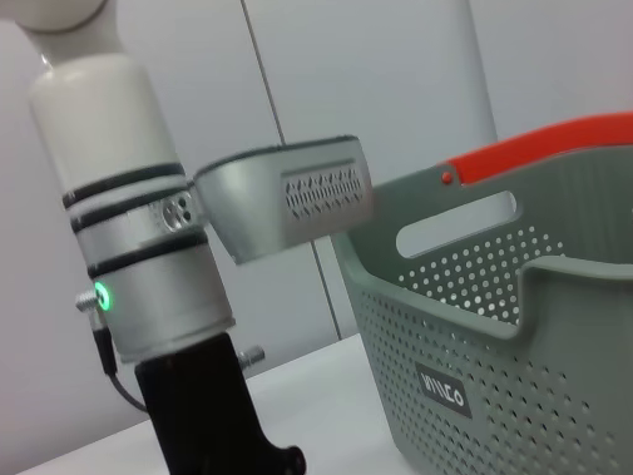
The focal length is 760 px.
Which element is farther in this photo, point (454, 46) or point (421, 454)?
point (454, 46)

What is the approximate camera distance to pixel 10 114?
2.380 ft

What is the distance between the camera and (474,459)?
0.404 meters

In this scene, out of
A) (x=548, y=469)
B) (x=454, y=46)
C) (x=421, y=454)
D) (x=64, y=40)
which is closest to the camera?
(x=548, y=469)

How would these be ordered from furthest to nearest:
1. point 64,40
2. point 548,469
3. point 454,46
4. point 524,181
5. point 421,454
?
point 454,46 → point 524,181 → point 421,454 → point 64,40 → point 548,469

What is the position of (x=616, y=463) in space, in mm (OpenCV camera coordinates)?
(117, 88, 292)

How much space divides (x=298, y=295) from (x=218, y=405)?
1.553ft

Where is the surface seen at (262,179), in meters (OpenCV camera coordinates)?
(-0.026, -0.028, 0.372)

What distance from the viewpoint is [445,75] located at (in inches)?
33.51

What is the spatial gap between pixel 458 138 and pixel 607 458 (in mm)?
606

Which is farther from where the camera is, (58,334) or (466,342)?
(58,334)

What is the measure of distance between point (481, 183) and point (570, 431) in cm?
31.2

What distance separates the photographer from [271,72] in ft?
2.600

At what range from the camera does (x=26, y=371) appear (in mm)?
761

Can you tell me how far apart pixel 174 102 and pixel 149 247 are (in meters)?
0.437

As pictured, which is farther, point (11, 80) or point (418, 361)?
point (11, 80)

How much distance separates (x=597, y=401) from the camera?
0.950 feet

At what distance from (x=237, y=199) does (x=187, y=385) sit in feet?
0.300

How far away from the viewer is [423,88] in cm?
84.5

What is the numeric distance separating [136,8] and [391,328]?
0.453 metres

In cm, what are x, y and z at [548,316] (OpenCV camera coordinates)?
(9.1, 3.1, 29.4)

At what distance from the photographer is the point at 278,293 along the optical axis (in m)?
0.825

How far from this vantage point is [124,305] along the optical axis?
360mm
